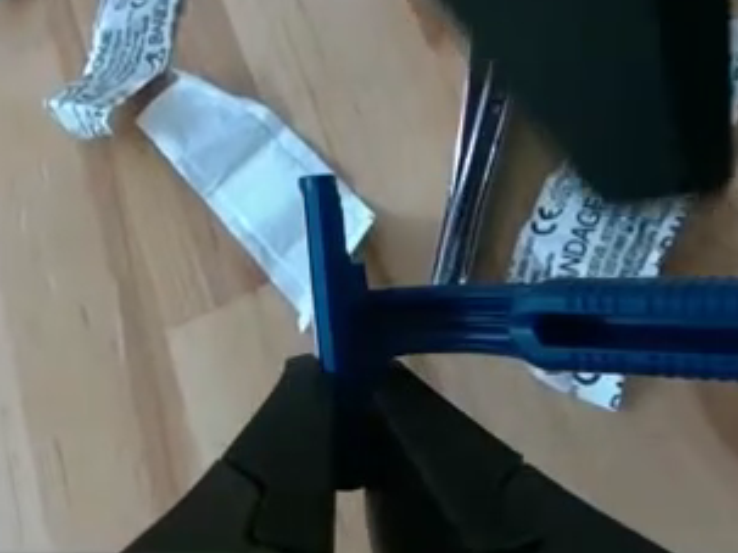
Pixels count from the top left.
Question: The point at (88, 415) further away than the blue stick near (636, 327)?
A: No B: Yes
Answer: B: Yes

Question: Let me check the distance from the point at (376, 327) to the point at (371, 23).
A: 2.4 inches B: 4.7 inches
Answer: B: 4.7 inches

Question: Checking: how far is the folded white packet near (235, 169) from my camera right now?
A: 63.0 inches B: 7.7 inches C: 31.3 inches D: 15.5 inches
Answer: B: 7.7 inches

